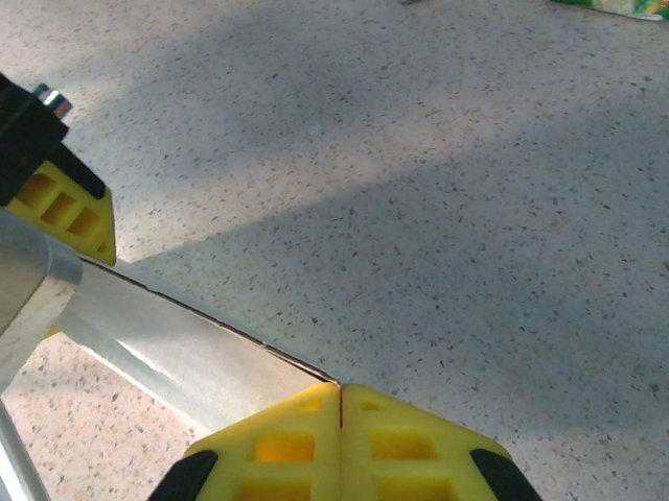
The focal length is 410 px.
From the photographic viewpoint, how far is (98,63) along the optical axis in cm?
36.4

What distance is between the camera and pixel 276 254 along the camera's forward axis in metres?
0.269

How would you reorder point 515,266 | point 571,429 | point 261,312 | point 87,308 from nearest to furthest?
1. point 87,308
2. point 571,429
3. point 515,266
4. point 261,312

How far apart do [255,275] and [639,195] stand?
0.236 m

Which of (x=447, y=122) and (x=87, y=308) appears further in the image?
(x=447, y=122)

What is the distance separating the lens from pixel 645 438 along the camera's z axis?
198mm

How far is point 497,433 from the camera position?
21.1 cm

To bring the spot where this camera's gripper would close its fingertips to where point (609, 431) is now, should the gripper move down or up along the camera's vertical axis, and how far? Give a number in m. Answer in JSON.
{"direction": "down", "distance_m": 0.054}

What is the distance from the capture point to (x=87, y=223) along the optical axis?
0.142m

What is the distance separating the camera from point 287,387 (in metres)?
0.105

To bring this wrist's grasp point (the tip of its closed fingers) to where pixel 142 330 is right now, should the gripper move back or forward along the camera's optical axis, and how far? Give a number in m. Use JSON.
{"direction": "forward", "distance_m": 0.038}

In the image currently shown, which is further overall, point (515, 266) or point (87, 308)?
point (515, 266)

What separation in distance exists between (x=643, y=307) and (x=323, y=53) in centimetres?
27.3

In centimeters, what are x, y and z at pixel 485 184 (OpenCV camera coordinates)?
(9.4, -4.4, 25.7)

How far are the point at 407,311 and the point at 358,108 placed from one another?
0.151m

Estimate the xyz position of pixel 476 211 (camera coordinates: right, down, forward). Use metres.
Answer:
(0.086, -0.027, 0.252)

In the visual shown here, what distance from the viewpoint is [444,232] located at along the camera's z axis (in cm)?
25.2

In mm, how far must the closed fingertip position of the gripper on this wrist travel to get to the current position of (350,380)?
146

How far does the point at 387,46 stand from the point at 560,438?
281mm

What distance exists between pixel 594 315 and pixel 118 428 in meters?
0.286

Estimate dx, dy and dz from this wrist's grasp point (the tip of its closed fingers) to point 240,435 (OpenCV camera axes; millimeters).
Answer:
(-17, -4, -25)

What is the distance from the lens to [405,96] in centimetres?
29.0

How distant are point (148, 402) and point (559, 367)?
240mm

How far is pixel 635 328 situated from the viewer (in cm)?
21.5

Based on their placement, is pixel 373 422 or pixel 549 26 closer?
pixel 373 422

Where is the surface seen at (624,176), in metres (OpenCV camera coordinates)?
(0.172, -0.047, 0.242)

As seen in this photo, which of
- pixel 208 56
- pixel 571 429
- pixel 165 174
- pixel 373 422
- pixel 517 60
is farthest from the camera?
pixel 208 56
